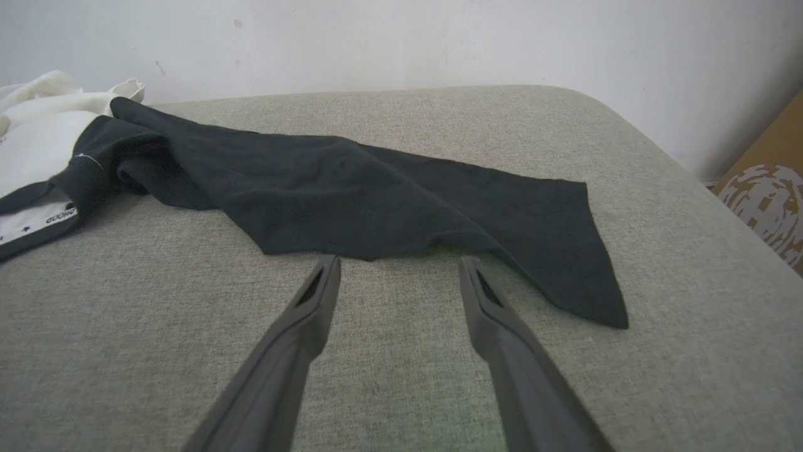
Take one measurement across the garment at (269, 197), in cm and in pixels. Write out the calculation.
Physical size ≈ 30.4 cm
Endpoints: (66, 167), (604, 247)
Size in pixels = √((604 − 66)² + (247 − 167)²) = 544 px
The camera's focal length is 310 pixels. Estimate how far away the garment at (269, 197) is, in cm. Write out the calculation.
Depth = focal length × physical size / size in pixels = 310 × 30.4 / 544 = 17.3 cm
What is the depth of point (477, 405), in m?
0.12
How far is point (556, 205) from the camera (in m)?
0.20
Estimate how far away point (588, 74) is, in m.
0.46
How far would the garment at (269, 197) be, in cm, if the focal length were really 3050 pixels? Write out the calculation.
Depth = focal length × physical size / size in pixels = 3050 × 30.4 / 544 = 170.4 cm
